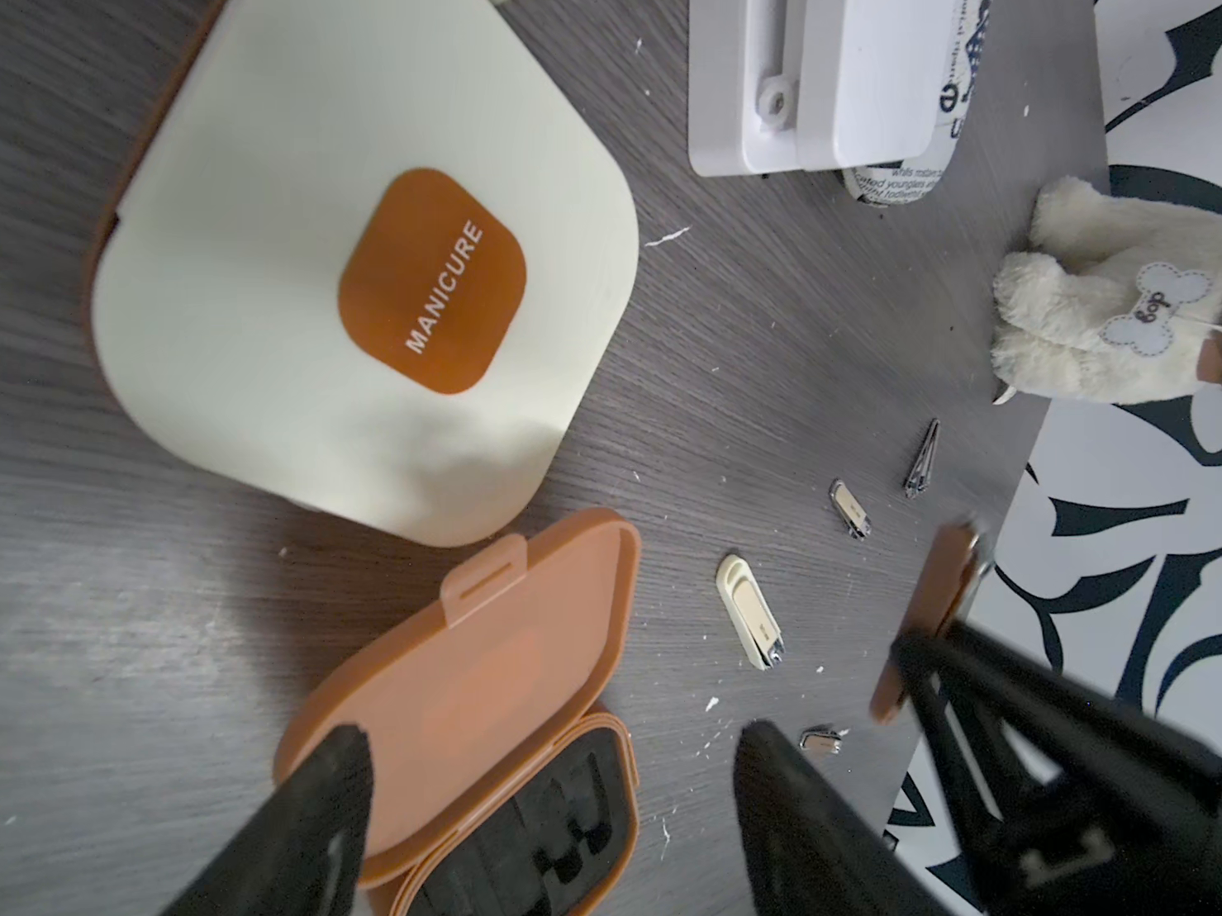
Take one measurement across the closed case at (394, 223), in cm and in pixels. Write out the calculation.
Real size ≈ 11.1 cm
Endpoints: (144, 130), (623, 308)
Size in the image = sqrt((623 - 144)^2 + (308 - 130)^2) = 511 px
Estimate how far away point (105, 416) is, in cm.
11.6
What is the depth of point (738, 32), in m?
0.170
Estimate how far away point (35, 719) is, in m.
0.121
